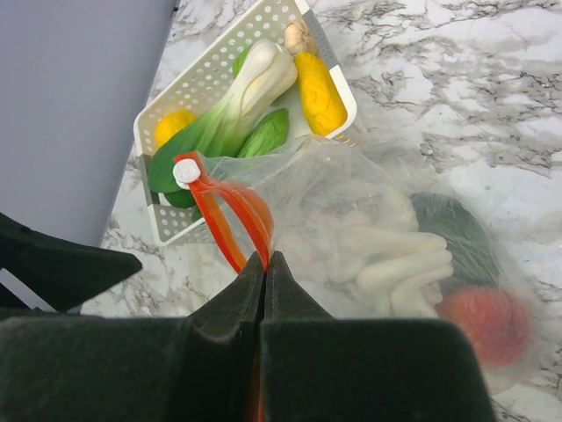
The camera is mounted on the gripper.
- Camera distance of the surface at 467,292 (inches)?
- ~11 inches.
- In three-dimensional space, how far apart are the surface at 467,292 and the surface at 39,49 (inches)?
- ~27 inches.
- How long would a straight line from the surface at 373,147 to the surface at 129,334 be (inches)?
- ~15 inches.
